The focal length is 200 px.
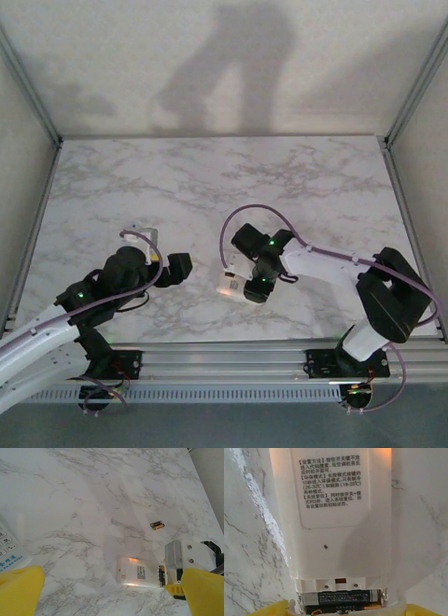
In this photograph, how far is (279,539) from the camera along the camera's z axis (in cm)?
11.4

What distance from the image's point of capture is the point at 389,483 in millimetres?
89

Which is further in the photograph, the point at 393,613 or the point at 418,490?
the point at 418,490

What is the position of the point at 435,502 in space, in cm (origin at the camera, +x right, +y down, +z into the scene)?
(5.3, -1.6, 10.5)

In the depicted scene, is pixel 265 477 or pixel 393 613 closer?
pixel 393 613

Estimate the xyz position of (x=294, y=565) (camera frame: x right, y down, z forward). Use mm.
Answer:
(-20, 17, 100)

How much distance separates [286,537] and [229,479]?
0.044m

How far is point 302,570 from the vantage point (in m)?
0.099

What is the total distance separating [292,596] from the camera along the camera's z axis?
12.4cm

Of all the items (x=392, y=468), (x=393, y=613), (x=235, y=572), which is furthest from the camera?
(x=235, y=572)

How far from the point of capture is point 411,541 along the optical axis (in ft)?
0.365

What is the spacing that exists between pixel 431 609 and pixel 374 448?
0.339ft

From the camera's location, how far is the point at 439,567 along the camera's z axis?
0.115 meters

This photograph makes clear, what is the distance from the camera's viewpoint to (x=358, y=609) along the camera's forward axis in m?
0.109

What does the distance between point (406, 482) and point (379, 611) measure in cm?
6.5

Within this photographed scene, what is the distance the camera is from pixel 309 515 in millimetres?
91

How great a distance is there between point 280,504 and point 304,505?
0.038ft

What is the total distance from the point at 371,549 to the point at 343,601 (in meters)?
0.035

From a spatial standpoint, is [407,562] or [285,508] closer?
[285,508]

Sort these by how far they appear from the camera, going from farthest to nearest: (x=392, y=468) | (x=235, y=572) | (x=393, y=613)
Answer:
(x=235, y=572) > (x=392, y=468) > (x=393, y=613)

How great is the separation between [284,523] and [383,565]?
52mm

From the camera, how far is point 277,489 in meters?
0.092

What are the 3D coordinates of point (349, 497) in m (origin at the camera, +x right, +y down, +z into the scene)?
(0.006, -0.015, 0.088)
